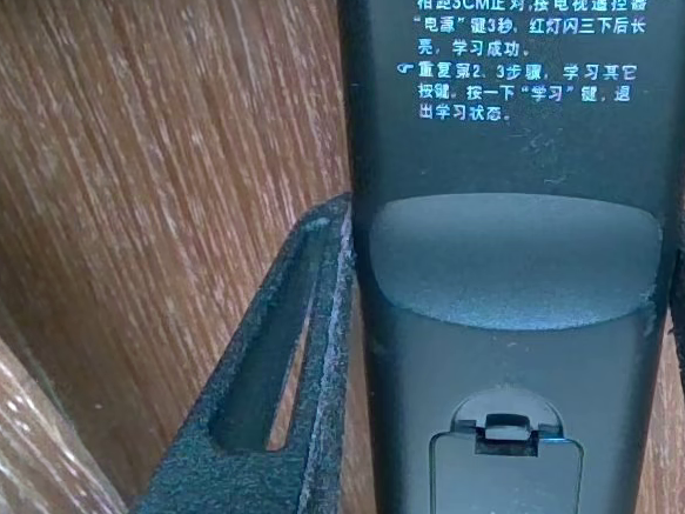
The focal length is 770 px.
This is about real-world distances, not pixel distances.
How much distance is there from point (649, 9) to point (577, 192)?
0.92 inches

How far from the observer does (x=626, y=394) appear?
10.4cm

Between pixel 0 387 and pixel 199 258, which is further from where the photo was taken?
pixel 199 258

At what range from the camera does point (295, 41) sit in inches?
5.26

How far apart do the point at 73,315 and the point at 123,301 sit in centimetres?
1.3

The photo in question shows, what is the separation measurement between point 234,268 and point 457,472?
0.07m

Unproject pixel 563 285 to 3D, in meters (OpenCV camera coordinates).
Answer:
(0.030, 0.004, 0.099)

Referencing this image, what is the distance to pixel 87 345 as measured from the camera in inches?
7.25

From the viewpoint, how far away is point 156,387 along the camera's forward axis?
18.9 centimetres

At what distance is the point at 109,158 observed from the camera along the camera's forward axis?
15.6 centimetres

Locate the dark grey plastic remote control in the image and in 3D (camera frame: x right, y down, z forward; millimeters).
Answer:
(522, 88), at (22, -20, 89)

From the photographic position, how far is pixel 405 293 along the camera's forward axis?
104 mm

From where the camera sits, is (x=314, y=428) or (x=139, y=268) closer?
(x=314, y=428)

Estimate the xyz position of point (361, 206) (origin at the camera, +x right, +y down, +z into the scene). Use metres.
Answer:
(0.003, -0.007, 0.103)

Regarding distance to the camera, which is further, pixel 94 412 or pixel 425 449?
pixel 94 412

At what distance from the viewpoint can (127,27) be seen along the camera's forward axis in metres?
0.14

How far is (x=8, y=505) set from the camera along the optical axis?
0.227ft
